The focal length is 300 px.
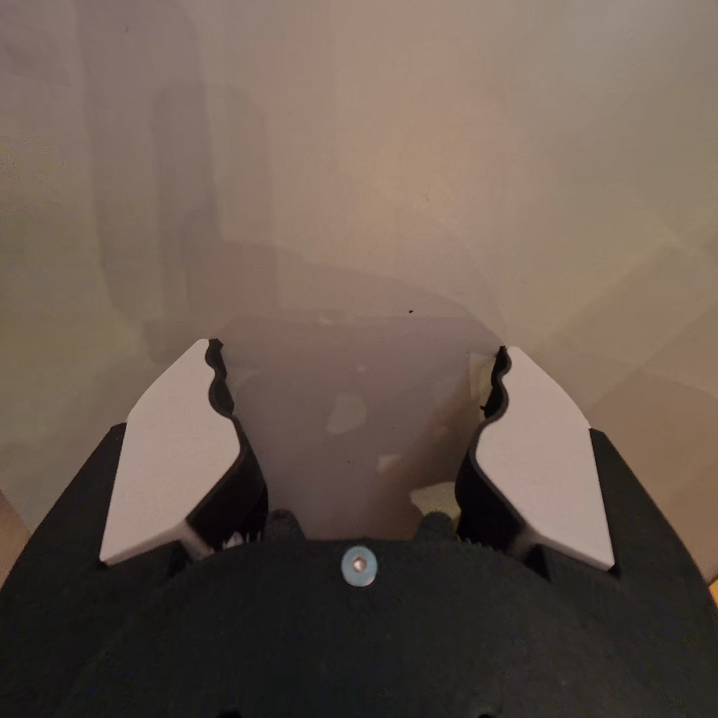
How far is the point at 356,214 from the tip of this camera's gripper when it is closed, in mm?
57

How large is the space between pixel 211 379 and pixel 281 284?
0.199ft

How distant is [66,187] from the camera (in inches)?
5.42

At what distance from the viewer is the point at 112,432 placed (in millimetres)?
76

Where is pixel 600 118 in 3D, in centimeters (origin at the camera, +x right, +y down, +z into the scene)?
(11.4, -11.4, 14.2)

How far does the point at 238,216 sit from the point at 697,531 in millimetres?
252

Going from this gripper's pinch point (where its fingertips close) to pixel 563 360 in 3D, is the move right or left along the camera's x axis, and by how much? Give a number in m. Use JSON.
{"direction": "right", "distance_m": 0.093}

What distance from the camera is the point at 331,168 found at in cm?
14.0

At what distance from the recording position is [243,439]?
2.96 inches

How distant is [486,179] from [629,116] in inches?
2.96

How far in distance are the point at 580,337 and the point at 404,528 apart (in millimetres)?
118

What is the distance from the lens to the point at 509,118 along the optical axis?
14.2 centimetres

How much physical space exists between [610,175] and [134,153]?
0.222 m

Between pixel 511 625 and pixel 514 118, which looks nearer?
pixel 511 625

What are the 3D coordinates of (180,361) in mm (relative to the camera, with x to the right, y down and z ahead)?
(-61, 1, 103)

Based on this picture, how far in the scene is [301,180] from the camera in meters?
0.140

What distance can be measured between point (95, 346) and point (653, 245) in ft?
0.853

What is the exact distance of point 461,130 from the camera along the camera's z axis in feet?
0.464

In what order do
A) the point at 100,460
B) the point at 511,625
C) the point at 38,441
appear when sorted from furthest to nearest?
the point at 38,441, the point at 100,460, the point at 511,625

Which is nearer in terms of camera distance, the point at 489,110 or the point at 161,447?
the point at 161,447

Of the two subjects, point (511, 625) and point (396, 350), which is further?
point (396, 350)

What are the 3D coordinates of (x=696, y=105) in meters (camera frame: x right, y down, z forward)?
(0.160, -0.120, 0.143)

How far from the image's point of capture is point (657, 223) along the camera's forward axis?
5.54 inches

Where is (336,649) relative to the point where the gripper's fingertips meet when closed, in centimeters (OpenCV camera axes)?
(-0.3, 5.0, -10.2)

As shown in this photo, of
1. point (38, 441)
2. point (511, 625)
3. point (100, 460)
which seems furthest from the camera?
point (38, 441)

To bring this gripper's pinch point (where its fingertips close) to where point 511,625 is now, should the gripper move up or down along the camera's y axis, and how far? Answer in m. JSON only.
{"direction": "down", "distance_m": 0.049}

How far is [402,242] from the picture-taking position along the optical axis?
14.0cm
